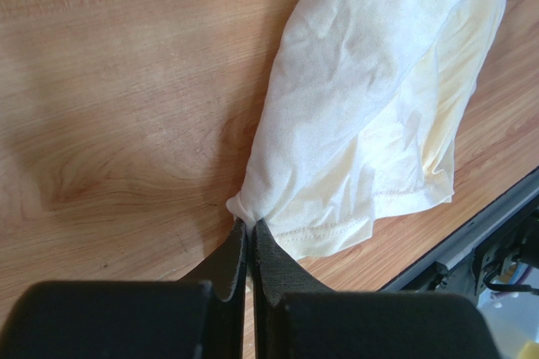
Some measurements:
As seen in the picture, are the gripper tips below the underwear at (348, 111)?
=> yes
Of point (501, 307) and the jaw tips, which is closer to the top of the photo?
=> the jaw tips
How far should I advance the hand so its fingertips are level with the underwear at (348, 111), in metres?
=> roughly 0.044 metres
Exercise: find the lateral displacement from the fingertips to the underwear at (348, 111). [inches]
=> right: 1.8 inches
